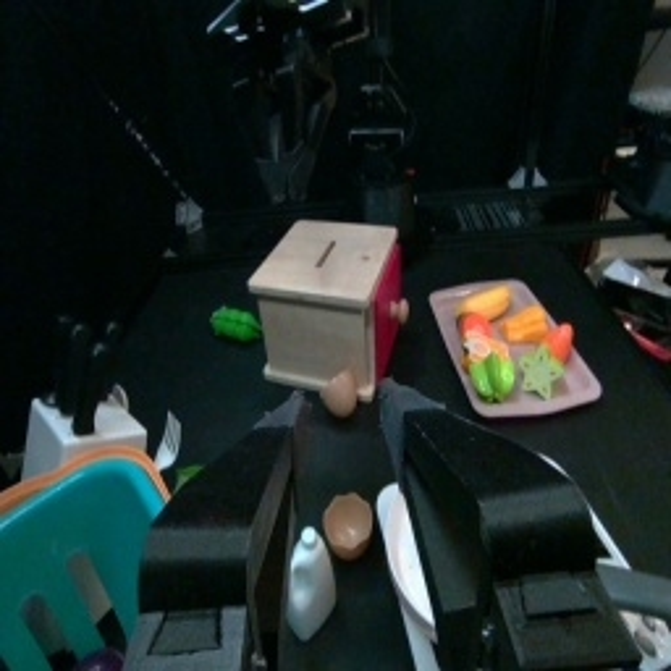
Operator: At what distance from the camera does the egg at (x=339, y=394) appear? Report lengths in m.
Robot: about 0.469 m
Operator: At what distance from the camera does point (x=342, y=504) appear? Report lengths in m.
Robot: about 0.372 m
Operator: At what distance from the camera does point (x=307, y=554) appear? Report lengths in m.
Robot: about 0.306 m
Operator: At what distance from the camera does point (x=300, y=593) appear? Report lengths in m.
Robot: about 0.309 m
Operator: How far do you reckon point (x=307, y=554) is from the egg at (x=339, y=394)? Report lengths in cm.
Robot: about 18.0 cm
